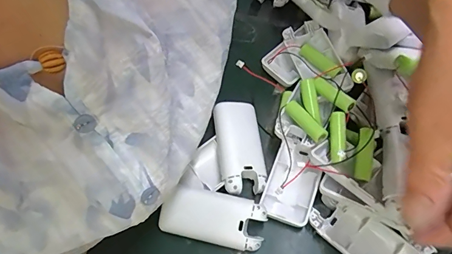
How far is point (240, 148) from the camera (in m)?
0.349
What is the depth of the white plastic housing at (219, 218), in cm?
32.8
